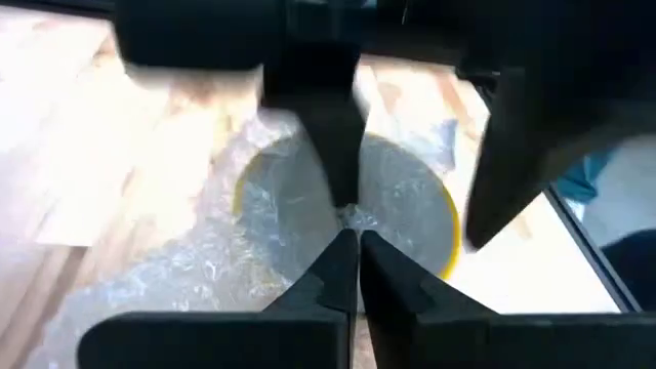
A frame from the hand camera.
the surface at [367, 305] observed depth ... 91 mm
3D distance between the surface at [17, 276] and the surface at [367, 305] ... 206 mm
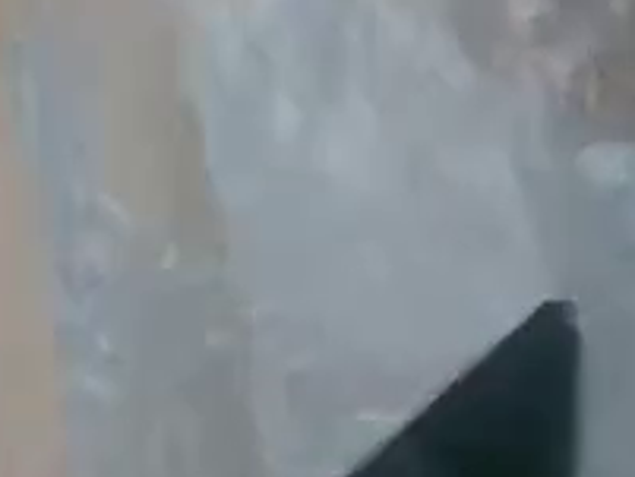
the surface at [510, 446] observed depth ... 71 mm
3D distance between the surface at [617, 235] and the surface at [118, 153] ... 116 mm
